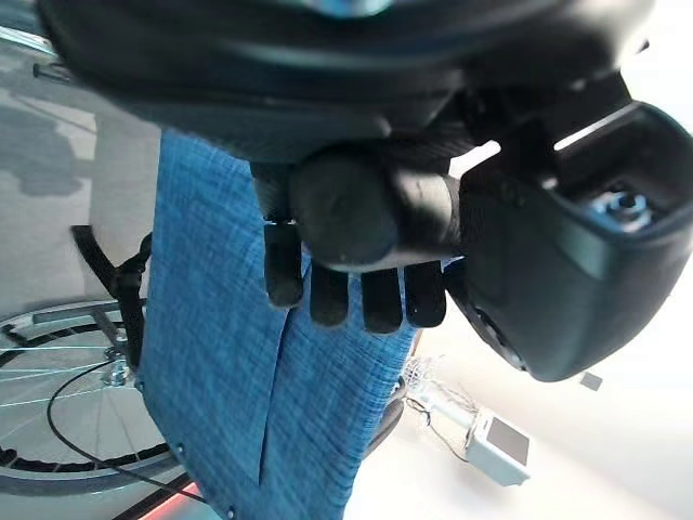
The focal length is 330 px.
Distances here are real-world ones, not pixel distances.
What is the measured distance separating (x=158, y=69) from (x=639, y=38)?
72 mm

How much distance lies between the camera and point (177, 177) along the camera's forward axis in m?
0.367

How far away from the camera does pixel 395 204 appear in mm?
68

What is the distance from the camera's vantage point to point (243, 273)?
1.040ft

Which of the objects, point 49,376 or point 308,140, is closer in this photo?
point 308,140

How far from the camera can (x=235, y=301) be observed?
33.2cm

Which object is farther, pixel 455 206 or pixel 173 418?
pixel 173 418

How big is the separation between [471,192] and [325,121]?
0.032m

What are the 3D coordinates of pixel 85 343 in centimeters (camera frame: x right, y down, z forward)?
(-65.2, 17.4, 76.0)

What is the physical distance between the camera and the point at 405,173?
0.071m

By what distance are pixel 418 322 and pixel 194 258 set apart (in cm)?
30.5

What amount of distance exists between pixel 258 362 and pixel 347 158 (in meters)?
0.299

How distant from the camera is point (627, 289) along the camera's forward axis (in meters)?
0.052

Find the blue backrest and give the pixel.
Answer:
[239, 367]

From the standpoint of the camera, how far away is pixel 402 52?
4.7cm

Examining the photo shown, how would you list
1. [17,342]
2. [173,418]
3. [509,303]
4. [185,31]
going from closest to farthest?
[185,31], [509,303], [173,418], [17,342]

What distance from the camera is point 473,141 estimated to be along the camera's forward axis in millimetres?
67

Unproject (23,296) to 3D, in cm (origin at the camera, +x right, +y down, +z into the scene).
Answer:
(-68.2, 5.4, 64.3)
